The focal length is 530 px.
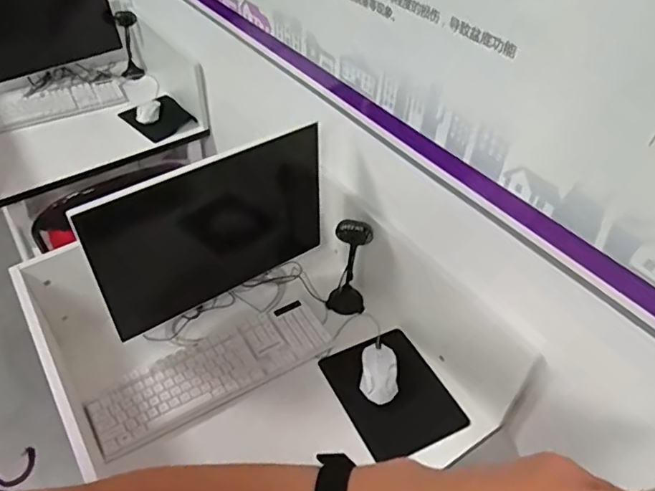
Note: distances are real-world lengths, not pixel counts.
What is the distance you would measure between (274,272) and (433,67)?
1.522ft

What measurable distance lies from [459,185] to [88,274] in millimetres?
638

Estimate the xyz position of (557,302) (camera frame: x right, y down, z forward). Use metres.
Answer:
(0.406, 0.102, 0.974)

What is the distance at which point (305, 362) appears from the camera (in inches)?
36.51

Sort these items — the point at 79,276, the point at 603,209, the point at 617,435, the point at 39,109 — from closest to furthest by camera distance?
the point at 603,209
the point at 79,276
the point at 617,435
the point at 39,109

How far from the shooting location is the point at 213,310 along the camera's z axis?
3.212 feet

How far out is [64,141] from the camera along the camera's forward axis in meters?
1.250

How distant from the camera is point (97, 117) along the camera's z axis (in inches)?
49.13

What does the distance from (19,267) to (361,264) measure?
58.2cm

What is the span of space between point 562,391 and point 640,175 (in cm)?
54.9

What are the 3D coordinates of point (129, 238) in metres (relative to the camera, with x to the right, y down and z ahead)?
(-0.421, -0.015, 1.104)

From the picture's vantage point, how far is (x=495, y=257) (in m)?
0.984

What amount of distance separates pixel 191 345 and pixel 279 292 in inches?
8.02

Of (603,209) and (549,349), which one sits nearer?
(603,209)

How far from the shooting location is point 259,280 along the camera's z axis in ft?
3.281

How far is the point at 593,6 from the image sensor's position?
853 mm

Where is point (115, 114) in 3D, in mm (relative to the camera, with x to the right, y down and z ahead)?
(-526, -324, 1284)

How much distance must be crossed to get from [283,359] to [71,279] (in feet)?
1.231

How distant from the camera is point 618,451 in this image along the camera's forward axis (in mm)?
921

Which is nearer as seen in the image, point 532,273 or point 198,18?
point 532,273

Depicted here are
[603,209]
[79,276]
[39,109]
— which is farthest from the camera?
[39,109]

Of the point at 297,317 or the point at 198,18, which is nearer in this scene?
the point at 297,317

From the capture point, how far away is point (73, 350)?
88.6 centimetres
